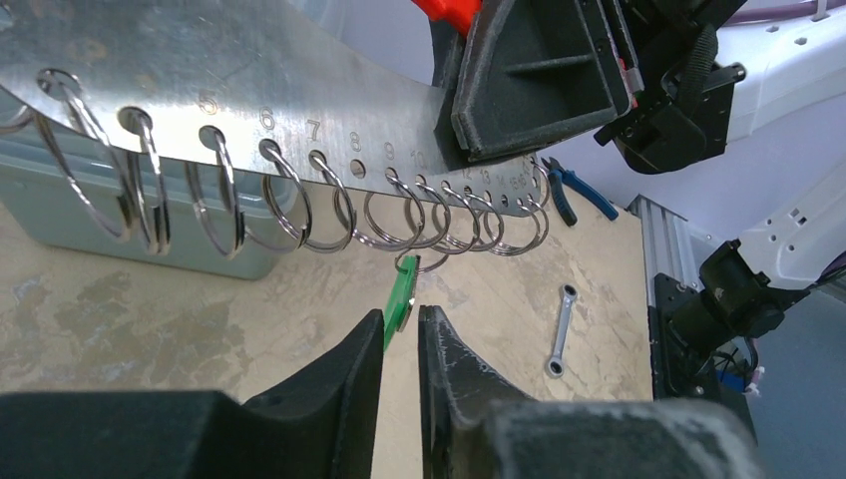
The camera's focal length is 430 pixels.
gripper to the curved grey metal plate at pixel x=221, y=64: go left or go right?
Left, no doubt.

